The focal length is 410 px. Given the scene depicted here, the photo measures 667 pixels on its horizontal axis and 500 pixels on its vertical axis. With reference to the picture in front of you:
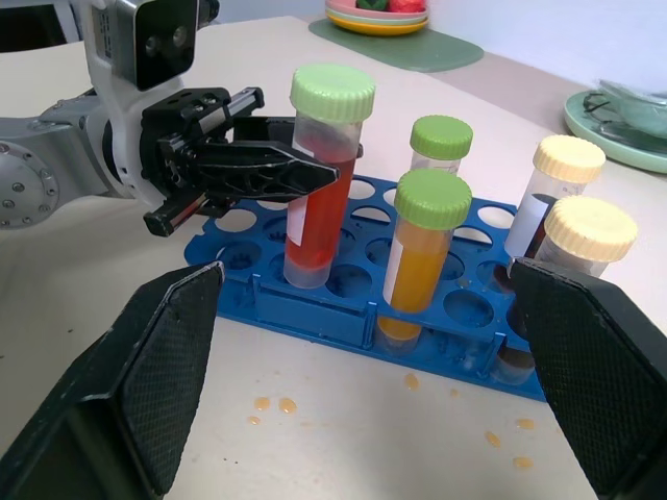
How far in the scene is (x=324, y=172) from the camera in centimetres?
19.0

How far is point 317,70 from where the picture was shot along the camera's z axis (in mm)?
187

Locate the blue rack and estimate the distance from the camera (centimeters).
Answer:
(343, 303), 24.2 centimeters

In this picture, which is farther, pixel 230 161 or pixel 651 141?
pixel 651 141

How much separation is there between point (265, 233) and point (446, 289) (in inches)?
4.96

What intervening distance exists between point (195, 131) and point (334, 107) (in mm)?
77

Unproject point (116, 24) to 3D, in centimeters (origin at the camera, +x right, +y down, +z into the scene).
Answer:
(-8.7, -9.2, 16.7)

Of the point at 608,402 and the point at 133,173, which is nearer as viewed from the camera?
the point at 608,402

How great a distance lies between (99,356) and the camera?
0.06m

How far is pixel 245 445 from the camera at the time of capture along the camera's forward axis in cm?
21.9

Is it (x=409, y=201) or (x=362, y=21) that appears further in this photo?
(x=362, y=21)

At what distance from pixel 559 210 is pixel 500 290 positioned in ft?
0.25

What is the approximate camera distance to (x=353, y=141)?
194mm

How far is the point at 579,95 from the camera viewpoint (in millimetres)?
537

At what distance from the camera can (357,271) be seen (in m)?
0.26

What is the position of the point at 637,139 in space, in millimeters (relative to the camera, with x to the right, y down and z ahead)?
(357, -127, 466)

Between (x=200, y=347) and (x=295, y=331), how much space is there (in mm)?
187

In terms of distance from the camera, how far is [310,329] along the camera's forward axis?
0.26 m
